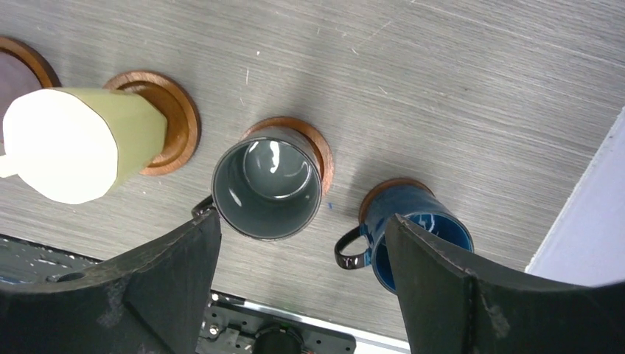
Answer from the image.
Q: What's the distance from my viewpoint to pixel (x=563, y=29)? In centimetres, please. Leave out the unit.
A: 30
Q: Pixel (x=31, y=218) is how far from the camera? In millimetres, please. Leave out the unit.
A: 382
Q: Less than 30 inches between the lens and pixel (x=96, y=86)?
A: Yep.
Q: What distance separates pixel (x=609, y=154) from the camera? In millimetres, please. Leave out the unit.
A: 340
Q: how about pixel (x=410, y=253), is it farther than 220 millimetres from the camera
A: Nope.
